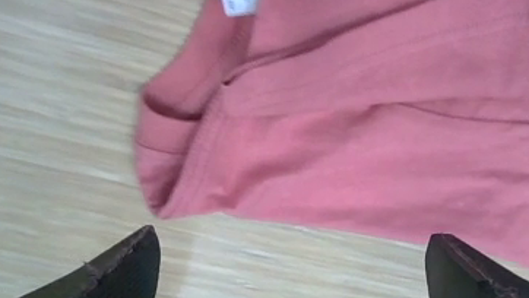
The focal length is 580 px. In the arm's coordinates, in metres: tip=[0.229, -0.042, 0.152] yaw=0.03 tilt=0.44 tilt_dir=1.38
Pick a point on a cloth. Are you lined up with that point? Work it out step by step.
Cloth: at (504, 47)
Where the gripper would land: (267, 81)
Offset right in the image ≈ 0.117 m
Offset up in the image ≈ 0.016 m
Image right, in the arm's axes = (cos(yaw), sin(yaw)) = (cos(0.03), sin(0.03)) = (1.000, 0.030)
Image up, in the arm's axes = (-sin(yaw), cos(yaw)) = (-0.030, 1.000)
Move = offset right × image right + offset up × image up = 0.117 × (1.000, 0.030) + 0.016 × (-0.030, 1.000) = (0.117, 0.020) m
Target = tip + move = (0.229, -0.042) + (0.117, 0.020) = (0.346, -0.022) m
Distance to move = √(0.117² + 0.020²) = 0.119 m
Lined up (within 0.02 m)? 0.119 ≥ 0.02, so no
